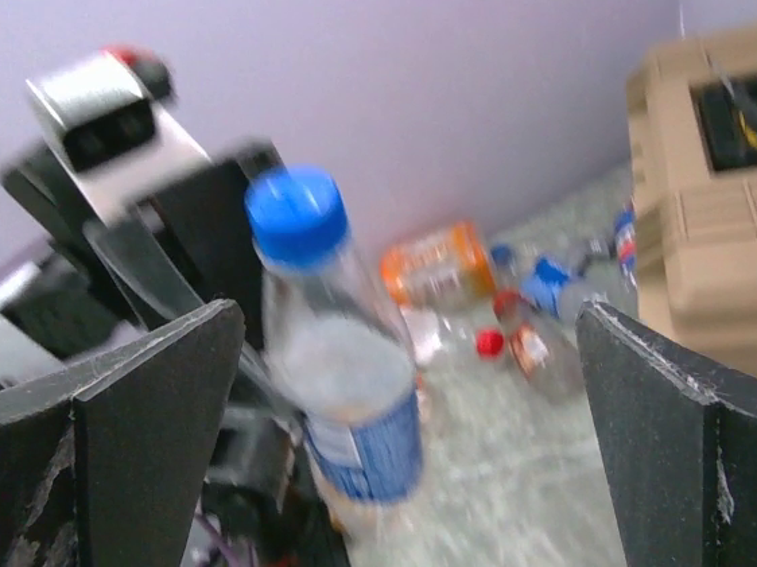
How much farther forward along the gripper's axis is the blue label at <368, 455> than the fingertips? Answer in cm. ~1.1cm.
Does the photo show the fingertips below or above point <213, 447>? Above.
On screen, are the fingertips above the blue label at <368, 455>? Yes.
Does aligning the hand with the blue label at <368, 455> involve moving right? No.
